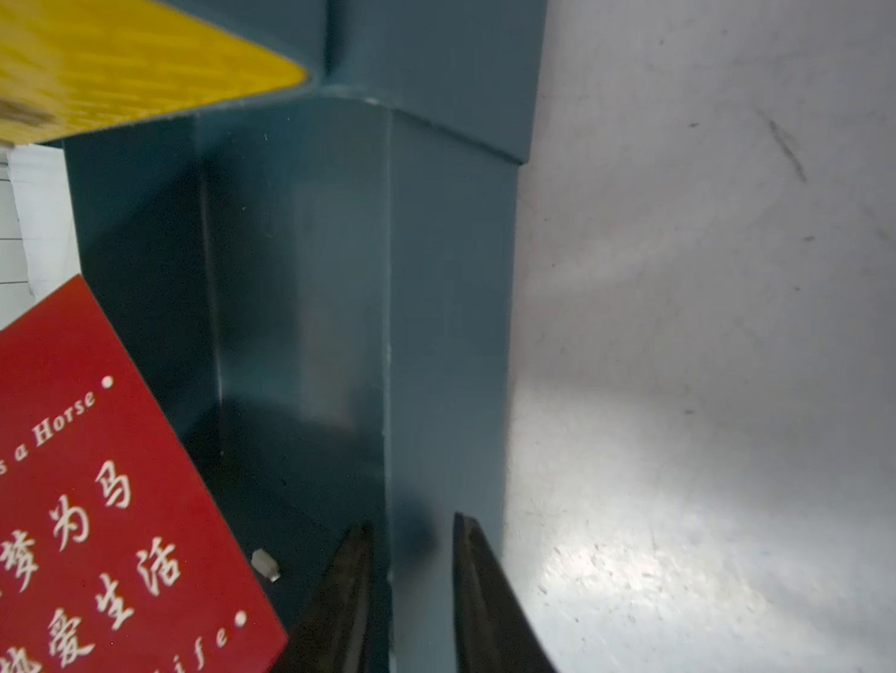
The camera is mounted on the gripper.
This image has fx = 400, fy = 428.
- Measure the sideways offset of the red postcard from the jaws.
A) 112 millimeters to the right
B) 112 millimeters to the left
- B)
- In the approach direction, what's the distance between the fingertips and the red postcard (mm)?
- 18 millimeters
